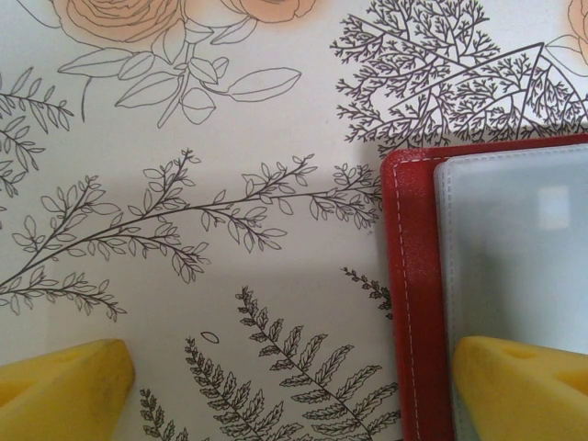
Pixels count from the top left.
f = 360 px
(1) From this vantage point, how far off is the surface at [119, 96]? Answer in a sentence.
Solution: I'd estimate 96 millimetres.
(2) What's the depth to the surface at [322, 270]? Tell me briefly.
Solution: Close to 98 millimetres.
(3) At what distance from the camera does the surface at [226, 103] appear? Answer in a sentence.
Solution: Its depth is about 97 millimetres.
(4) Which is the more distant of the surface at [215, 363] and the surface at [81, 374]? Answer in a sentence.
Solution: The surface at [215, 363], it's more distant.
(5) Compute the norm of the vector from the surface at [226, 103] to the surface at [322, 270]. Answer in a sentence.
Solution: My estimate is 53 millimetres.
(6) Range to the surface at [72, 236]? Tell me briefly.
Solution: About 94 millimetres.
